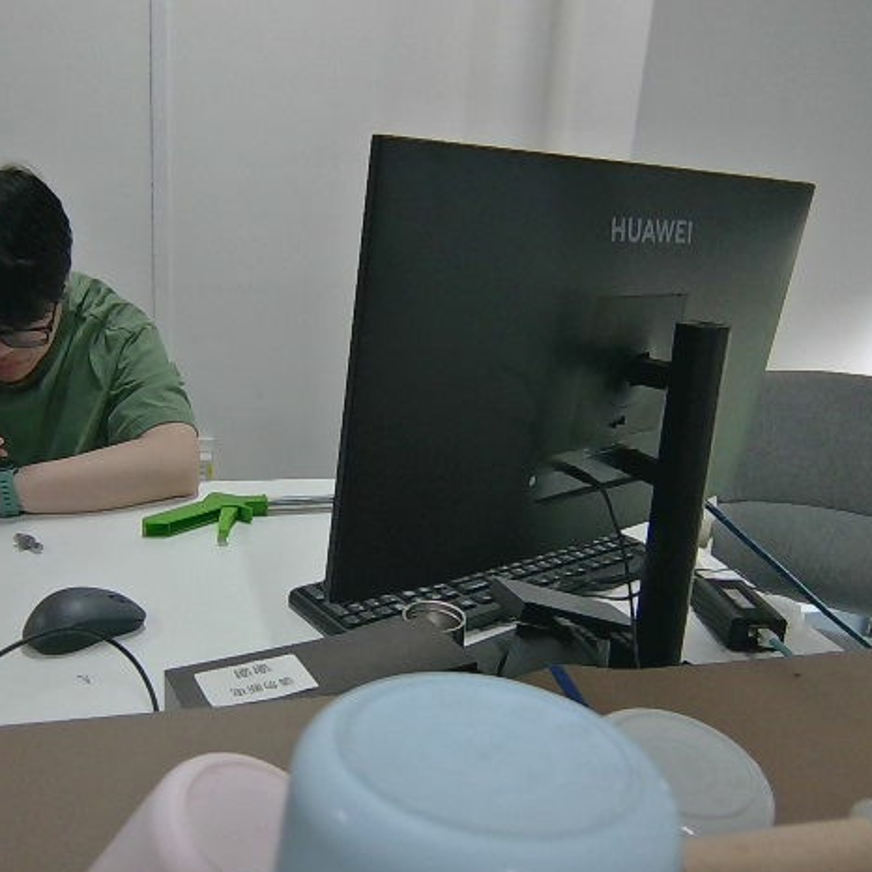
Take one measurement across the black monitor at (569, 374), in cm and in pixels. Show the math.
Real span ~ 30.9 cm
Edge pixels: (551, 546), (592, 159)
Span in pixels = sqrt((592 - 551)**2 + (546 - 159)**2) = 389 px
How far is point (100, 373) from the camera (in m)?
1.204
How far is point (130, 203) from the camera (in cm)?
221.5
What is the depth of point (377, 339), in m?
0.550
